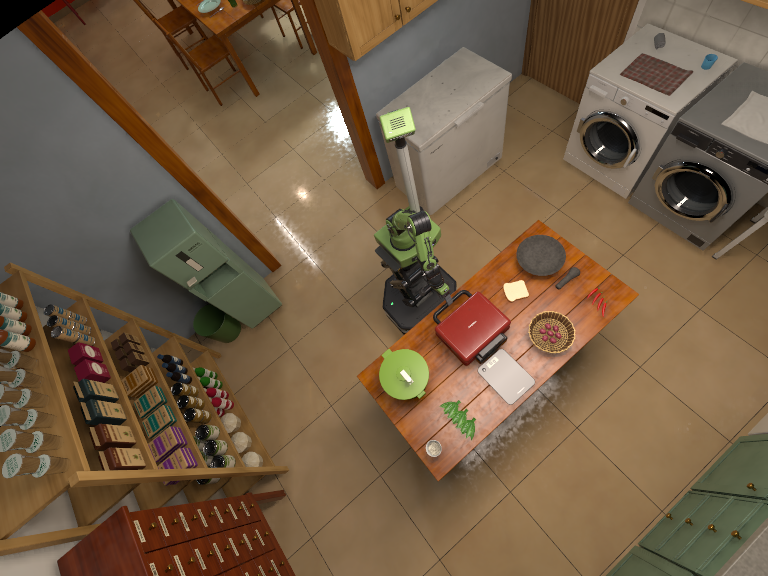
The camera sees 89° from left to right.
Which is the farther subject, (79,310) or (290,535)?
(290,535)

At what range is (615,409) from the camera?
246.4cm

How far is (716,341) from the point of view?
2.50 metres

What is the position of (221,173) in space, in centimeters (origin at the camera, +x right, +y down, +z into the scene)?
(-169.5, -119.4, 404.6)

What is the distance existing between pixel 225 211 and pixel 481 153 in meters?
2.00

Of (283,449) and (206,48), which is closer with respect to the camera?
(283,449)

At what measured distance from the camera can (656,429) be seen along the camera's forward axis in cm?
237.7

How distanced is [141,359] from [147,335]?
3.250ft

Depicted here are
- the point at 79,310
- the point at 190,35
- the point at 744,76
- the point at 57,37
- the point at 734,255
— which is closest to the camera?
the point at 57,37

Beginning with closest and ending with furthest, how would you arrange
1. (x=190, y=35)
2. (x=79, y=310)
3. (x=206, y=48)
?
(x=79, y=310)
(x=206, y=48)
(x=190, y=35)

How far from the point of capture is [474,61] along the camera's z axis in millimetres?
2764

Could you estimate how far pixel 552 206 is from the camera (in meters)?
3.13

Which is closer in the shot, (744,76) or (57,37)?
(57,37)

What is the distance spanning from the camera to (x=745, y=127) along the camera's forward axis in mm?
2134

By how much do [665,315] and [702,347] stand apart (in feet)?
0.91

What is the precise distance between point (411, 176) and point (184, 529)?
1.82 metres

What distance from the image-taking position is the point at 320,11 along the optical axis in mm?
2125

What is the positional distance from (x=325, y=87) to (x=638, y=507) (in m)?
4.54

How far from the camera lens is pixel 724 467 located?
207.8cm

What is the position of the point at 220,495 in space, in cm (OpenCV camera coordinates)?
(-105.3, 133.7, 249.9)

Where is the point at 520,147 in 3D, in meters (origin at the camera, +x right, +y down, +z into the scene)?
(1.204, -1.240, 3.423)

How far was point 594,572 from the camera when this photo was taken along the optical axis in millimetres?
2165

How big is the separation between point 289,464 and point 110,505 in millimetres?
1300
